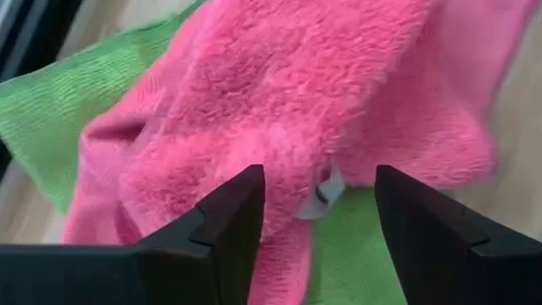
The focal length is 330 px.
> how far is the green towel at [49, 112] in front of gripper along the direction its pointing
Approximately 5.3 centimeters.
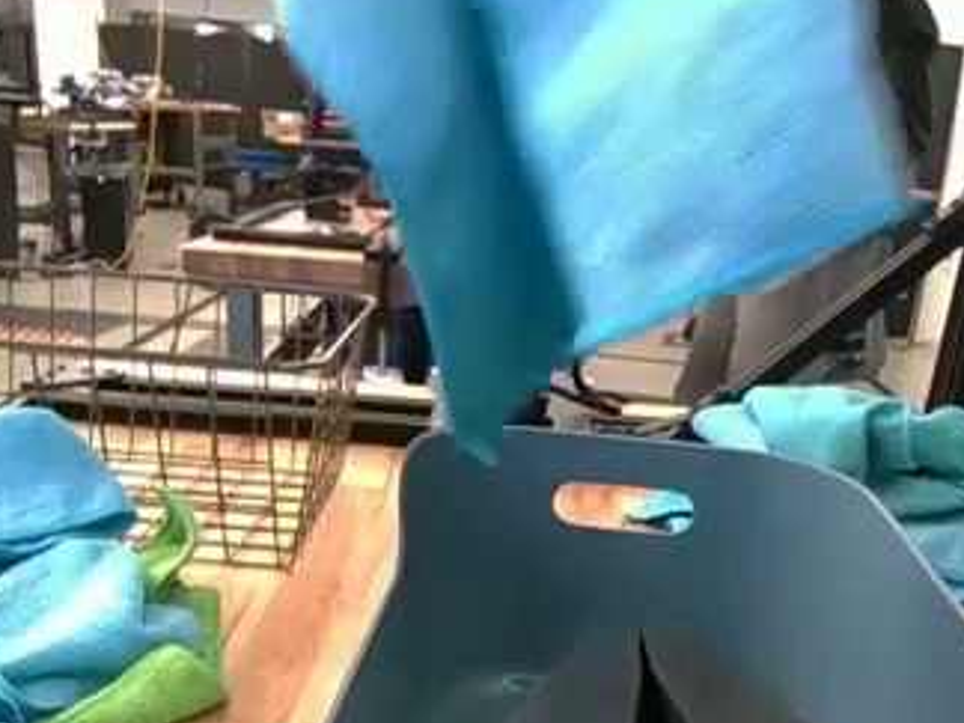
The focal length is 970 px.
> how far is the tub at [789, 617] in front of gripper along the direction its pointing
Approximately 27.7 centimeters.
